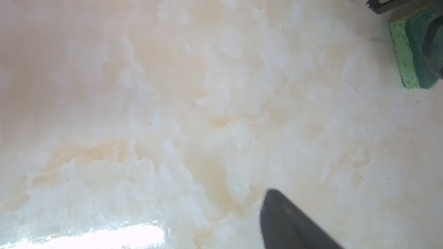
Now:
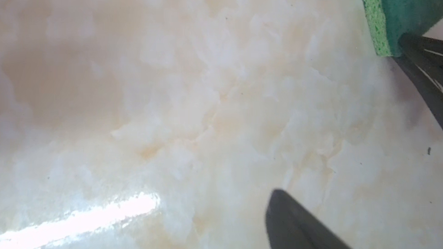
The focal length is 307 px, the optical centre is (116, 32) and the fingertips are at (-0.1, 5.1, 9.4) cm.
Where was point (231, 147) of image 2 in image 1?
[281, 134]
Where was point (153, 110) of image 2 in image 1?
[225, 90]
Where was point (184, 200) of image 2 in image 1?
[242, 170]
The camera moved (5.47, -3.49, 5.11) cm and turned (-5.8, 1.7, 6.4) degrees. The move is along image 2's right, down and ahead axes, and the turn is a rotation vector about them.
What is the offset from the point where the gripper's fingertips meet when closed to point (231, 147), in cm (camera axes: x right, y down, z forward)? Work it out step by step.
Same point in image 1: (281, 134)
Lens distortion: small
Corrected for the turn = (281, 134) rotated by (5.8, -1.7, -6.4) degrees = (274, 82)
Parallax in y = 82 - 147 = -65 px
Pixels from centre = 82 - 32 = 50 px
Depth = (focal length × move down - pixels from centre × move ahead) / parallax = (307 × (-3.49) - 50 × 5.11) / (-65) = (-1071.43 - 255.5) / (-65) = -1326.93 / (-65) = 20.4 cm
Right of the camera ≈ 7.7 cm
Down from the camera ≈ 7.2 cm
Offset = (right, down, depth) - fingertips = (7.7, 7.2, 20.4) - (-0.1, 5.1, 9.4) = (7.8, 2.1, 11.0) cm
Is that point where the fingertips would close? no
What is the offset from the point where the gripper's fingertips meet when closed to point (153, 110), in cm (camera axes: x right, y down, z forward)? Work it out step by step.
Same point in image 1: (225, 90)
Lens distortion: small
Corrected for the turn = (225, 90) rotated by (5.8, -1.7, -6.4) degrees = (218, 46)
Parallax in x = 218 - 153 = 65 px
Pixels from centre = 218 - 116 = 102 px
Depth = (focal length × move right - pixels from centre × move ahead) / parallax = (307 × 5.47 - 102 × 5.11) / 65 = (1679.29 - 521.22) / 65 = 1158.07 / 65 = 17.8 cm
Right of the camera ≈ 2.1 cm
Down from the camera ≈ 4.2 cm
Offset = (right, down, depth) - fingertips = (2.1, 4.2, 17.8) - (-0.1, 5.1, 9.4) = (2.2, -0.9, 8.4) cm
Is that point where the fingertips would close? no
